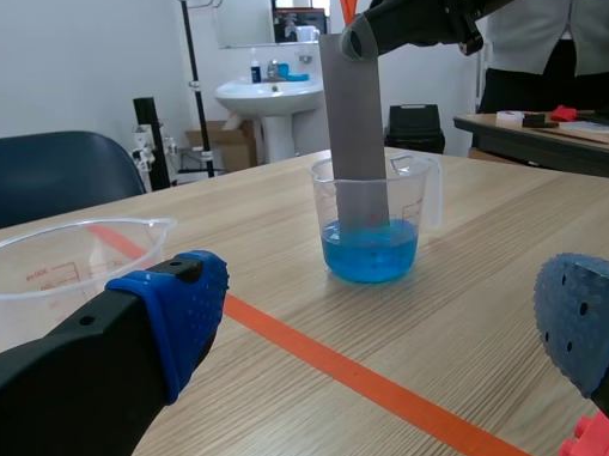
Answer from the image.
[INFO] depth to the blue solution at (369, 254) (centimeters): 36
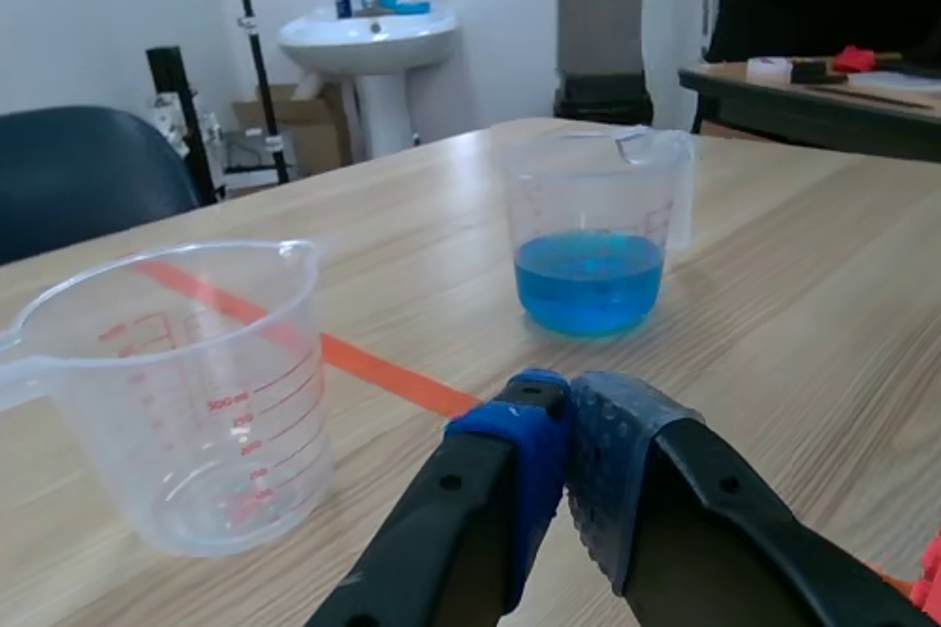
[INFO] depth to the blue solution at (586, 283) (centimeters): 37
